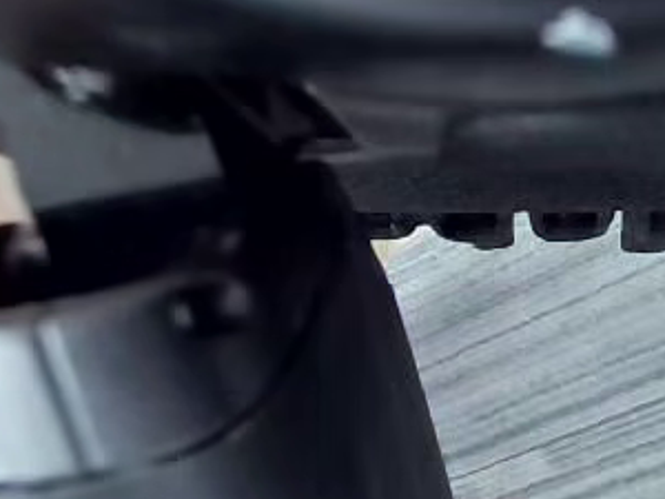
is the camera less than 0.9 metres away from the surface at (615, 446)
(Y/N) Y
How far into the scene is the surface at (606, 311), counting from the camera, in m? 0.562
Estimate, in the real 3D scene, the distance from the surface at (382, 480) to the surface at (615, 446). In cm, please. 55.1
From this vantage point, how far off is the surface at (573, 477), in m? 0.543
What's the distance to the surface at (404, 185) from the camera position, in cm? 7.7
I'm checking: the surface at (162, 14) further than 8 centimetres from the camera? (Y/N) N
